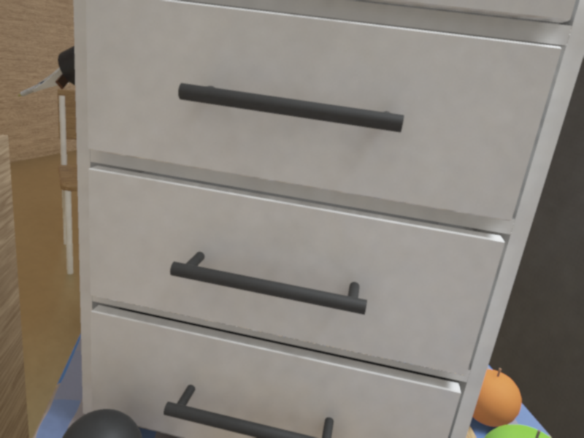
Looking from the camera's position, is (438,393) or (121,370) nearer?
(438,393)

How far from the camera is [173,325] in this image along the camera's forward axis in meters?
0.411

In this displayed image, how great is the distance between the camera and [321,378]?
0.394 m

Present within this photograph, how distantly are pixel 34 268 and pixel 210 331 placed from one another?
2.298 meters

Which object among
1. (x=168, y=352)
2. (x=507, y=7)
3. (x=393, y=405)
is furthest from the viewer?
(x=168, y=352)

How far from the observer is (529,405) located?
888 millimetres

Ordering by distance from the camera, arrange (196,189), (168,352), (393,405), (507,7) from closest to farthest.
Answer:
(507,7) < (196,189) < (393,405) < (168,352)

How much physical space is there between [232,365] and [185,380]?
0.050 m

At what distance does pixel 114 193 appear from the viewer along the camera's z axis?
37.8 centimetres

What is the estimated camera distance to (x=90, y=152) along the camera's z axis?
0.384 meters

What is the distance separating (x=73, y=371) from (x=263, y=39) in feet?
1.398

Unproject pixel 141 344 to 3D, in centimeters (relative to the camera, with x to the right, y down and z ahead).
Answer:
(-13.4, 11.1, 41.8)

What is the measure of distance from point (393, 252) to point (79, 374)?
39.0 cm

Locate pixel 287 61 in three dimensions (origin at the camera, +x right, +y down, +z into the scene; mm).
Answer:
(-3, -108, 323)

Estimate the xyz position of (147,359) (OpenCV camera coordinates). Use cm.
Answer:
(-12.9, 12.6, 42.2)

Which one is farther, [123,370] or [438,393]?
[123,370]

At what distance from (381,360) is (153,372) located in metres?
0.203

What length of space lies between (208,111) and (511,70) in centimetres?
20.6

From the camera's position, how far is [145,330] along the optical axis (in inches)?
16.25

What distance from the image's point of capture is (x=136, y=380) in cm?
43.1

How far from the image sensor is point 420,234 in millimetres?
342

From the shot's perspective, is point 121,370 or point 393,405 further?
point 121,370

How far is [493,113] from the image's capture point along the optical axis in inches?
12.17
